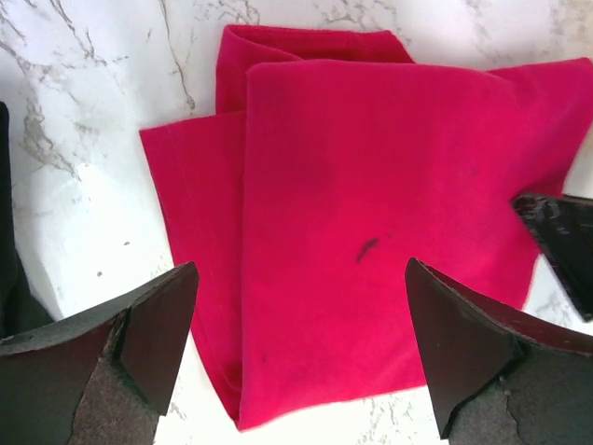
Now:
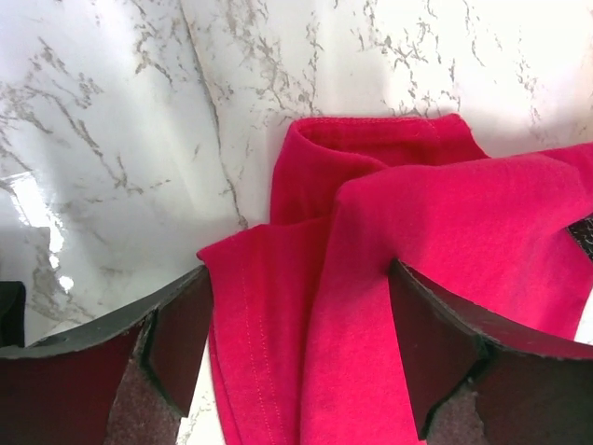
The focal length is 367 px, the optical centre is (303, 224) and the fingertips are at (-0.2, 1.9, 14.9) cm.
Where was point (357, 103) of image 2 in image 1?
[292, 3]
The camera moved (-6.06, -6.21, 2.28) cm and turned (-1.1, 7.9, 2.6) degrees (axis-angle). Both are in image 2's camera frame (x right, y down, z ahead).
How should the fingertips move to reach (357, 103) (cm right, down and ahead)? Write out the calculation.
Same point in image 1: (292, 3)
Lens distortion: small
With the camera's turn undone = (292, 3) rotated by (1.1, -7.9, -2.6) degrees = (230, -8)
Disparity in x = 230 - 357 = -127 px
Pixels from centre = 230 - 303 = -73 px
Depth = (focal length × move right - pixels from centre × move ahead) / disparity = (367 × (-6.06) - (-73) × 2.28) / (-127) = (-2224.02 - (-166.44)) / (-127) = -2057.58 / (-127) = 16.2 cm
Right of the camera = (x - centre x) × depth / focal length = (357 - 303) × 16.2 / 367 = 2.4 cm
Down from the camera = (y - centre y) × depth / focal length = (103 - 224) × 16.2 / 367 = -5.3 cm
Offset = (right, down, depth) - fingertips = (2.4, -5.3, 16.2) - (-0.2, 1.9, 14.9) = (2.6, -7.2, 1.3) cm
Between the fingers? no
